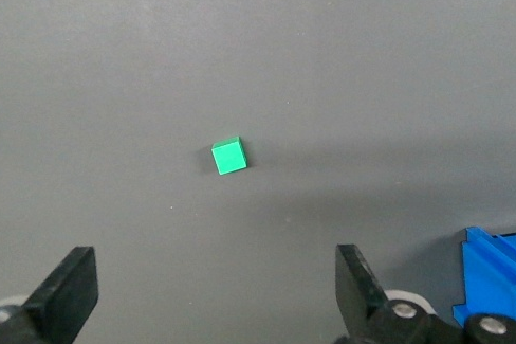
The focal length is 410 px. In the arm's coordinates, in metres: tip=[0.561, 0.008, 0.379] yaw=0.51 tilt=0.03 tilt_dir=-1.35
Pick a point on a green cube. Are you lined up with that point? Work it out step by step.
Green cube: at (226, 150)
Spot straight below the gripper: (238, 130)
Gap right in the image ≈ -0.014 m
Gap up in the image ≈ -0.021 m
Image right, in the arm's axes = (cos(yaw), sin(yaw)) = (cos(0.51), sin(0.51)) = (0.873, 0.488)
Image up, in the arm's axes = (-sin(yaw), cos(yaw)) = (-0.488, 0.873)
Move = gap right × image right + gap up × image up = -0.014 × (0.873, 0.488) + (-0.021) × (-0.488, 0.873) = (-0.002, -0.025) m
New position = tip + move = (0.561, 0.008) + (-0.002, -0.025) = (0.559, -0.017) m
Distance to move = √((-0.002)² + (-0.025)²) = 0.025 m
Lined up (within 0.02 m)? 0.025 ≥ 0.02, so no
